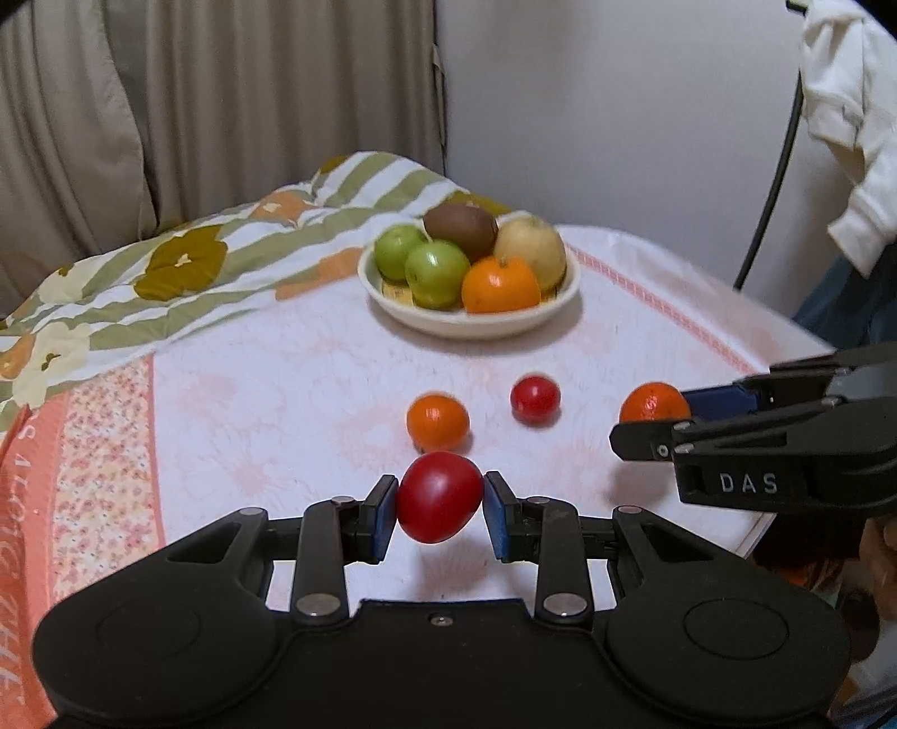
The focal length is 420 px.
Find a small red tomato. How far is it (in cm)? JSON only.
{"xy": [440, 489], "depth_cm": 13.7}
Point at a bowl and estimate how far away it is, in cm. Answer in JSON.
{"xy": [449, 325], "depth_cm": 30.0}
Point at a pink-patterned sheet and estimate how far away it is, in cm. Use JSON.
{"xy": [278, 408], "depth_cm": 28.1}
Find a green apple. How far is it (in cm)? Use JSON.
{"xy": [393, 247], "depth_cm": 35.6}
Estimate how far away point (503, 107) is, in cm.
103.6
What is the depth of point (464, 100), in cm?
115.1
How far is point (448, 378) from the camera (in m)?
0.300
